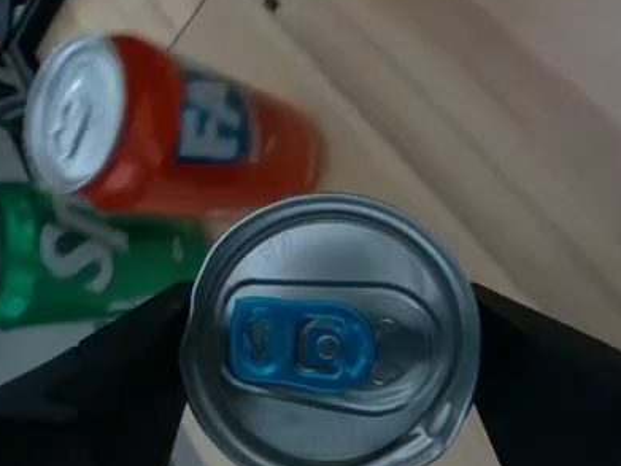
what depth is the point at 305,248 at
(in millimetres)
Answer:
92
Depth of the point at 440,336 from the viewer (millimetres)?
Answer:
88
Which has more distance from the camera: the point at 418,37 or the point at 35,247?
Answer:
point at 418,37
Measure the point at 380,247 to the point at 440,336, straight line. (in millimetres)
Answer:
18
